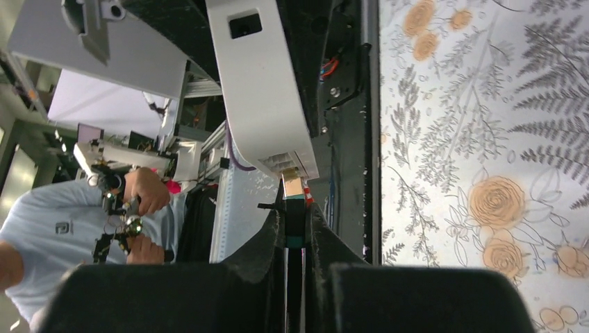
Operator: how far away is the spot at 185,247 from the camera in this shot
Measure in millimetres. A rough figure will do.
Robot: 1112
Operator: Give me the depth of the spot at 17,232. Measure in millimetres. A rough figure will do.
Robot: 916
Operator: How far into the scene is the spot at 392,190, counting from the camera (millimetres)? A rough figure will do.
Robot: 313
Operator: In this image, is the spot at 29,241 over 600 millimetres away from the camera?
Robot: yes
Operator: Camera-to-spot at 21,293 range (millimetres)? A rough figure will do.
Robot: 889
